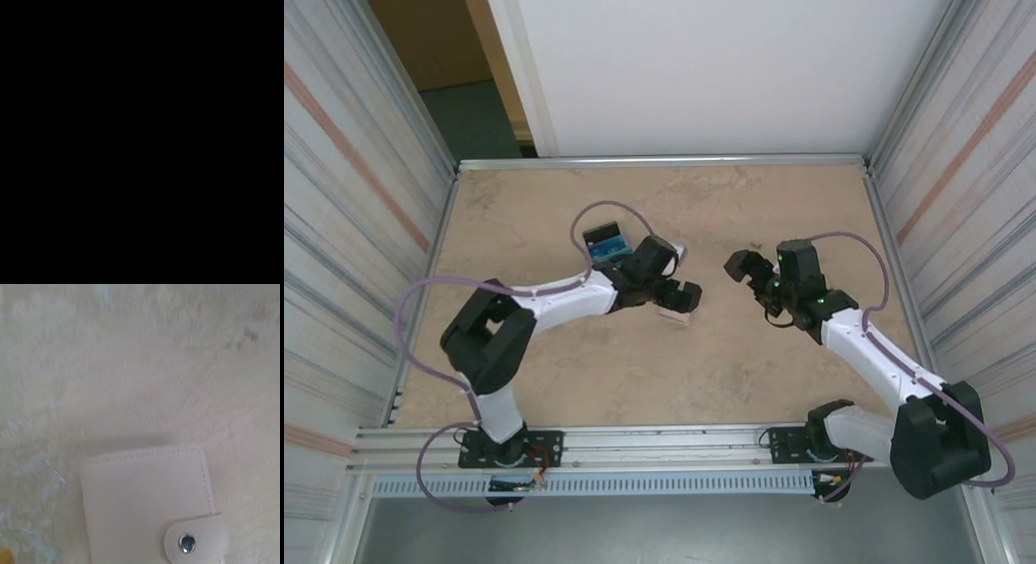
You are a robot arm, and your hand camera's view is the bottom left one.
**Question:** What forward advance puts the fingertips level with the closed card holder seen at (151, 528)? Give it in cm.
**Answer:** 5.2

